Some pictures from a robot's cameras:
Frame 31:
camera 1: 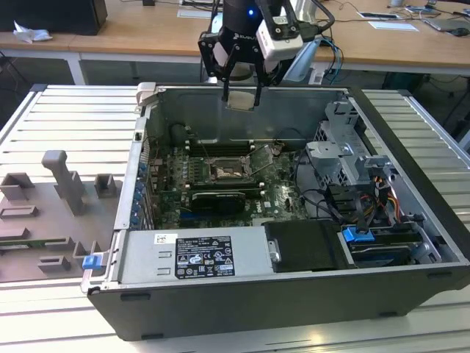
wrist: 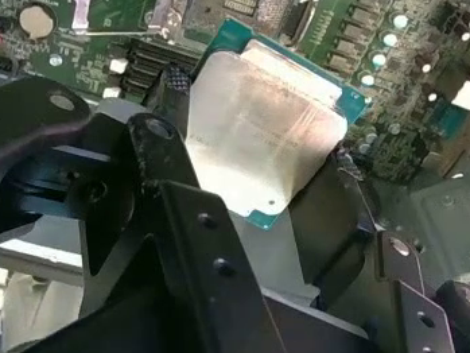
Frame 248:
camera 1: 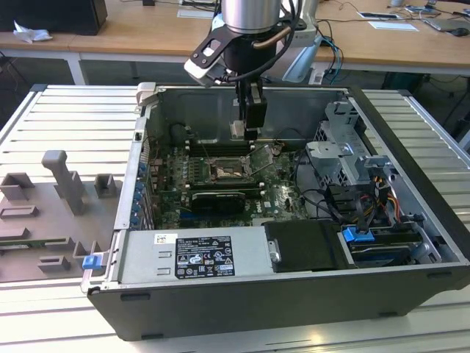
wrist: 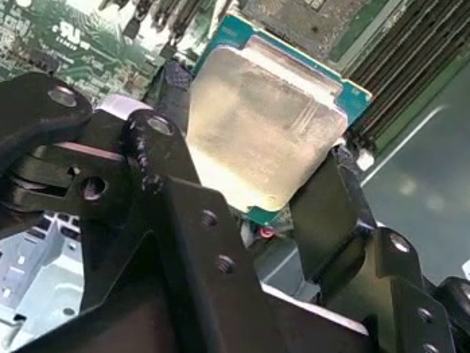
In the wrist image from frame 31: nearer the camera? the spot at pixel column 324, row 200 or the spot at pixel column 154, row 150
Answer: spot at pixel column 154, row 150
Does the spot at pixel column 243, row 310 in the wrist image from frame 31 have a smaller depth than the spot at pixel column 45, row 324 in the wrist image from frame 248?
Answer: Yes.
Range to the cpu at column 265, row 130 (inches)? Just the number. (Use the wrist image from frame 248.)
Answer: 5.6
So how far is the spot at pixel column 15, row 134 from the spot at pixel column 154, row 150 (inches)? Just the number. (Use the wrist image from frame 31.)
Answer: 1.0
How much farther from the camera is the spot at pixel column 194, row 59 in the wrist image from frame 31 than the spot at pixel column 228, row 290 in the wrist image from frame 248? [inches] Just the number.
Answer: 10.2
